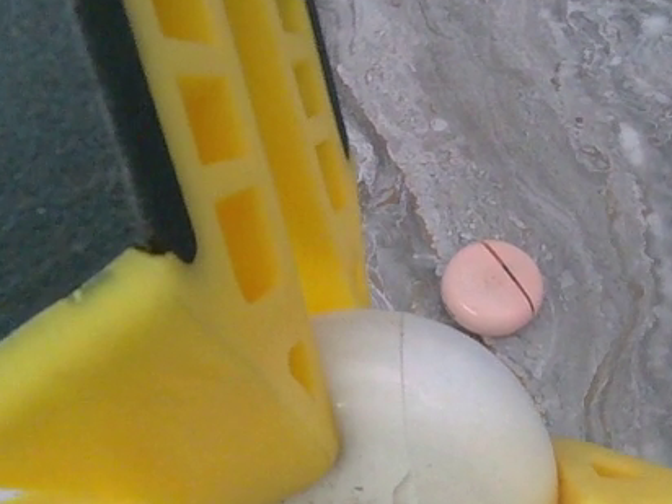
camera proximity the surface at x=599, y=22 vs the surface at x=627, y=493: surface at x=627, y=493
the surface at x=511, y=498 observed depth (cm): 7.2
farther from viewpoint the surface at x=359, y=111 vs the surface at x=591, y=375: surface at x=359, y=111
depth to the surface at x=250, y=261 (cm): 6.2
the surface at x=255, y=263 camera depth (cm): 6.3
